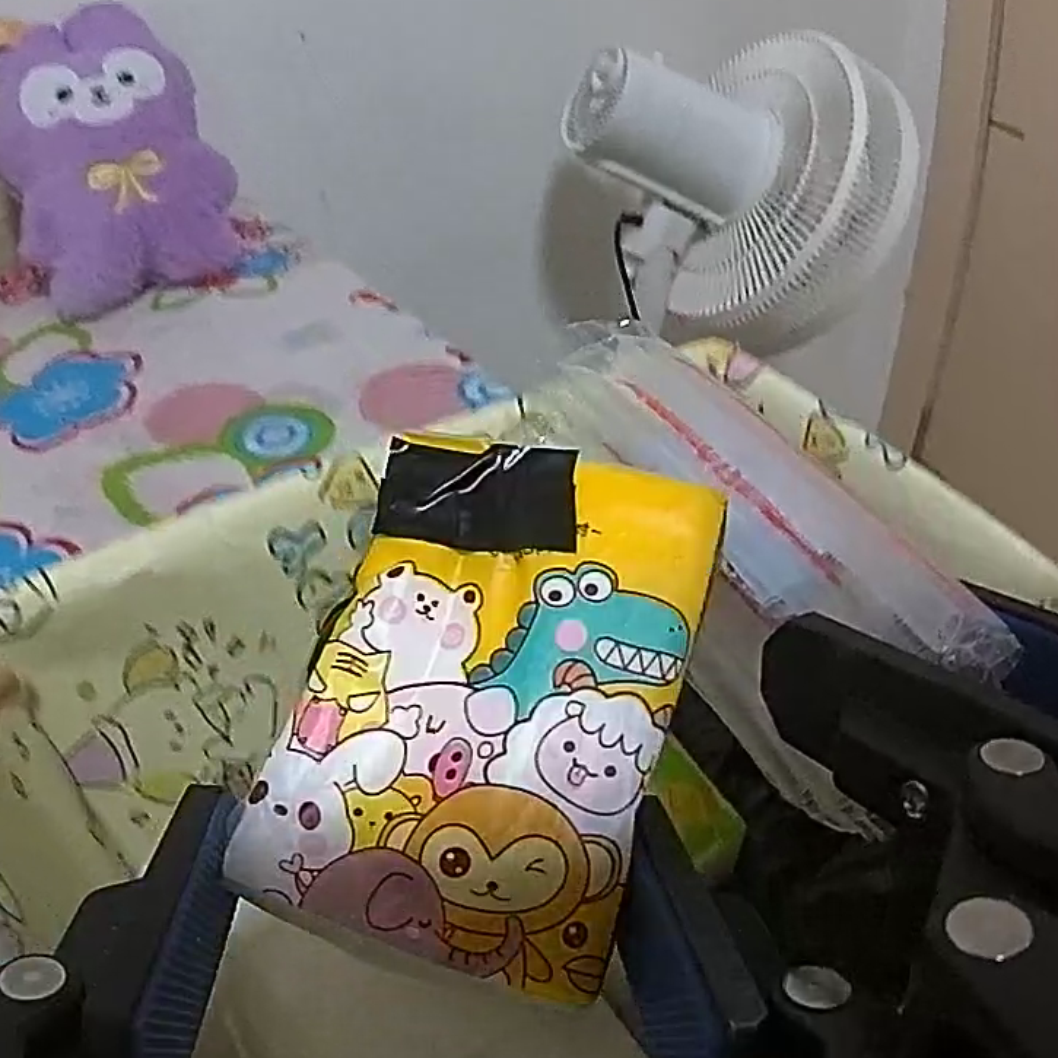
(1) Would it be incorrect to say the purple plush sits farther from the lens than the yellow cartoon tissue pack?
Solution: no
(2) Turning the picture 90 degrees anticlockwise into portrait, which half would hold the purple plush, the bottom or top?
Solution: bottom
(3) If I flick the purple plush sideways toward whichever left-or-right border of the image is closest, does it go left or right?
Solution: left
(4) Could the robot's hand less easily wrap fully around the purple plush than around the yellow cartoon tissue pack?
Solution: yes
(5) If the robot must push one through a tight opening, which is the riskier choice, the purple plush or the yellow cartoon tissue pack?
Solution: the purple plush
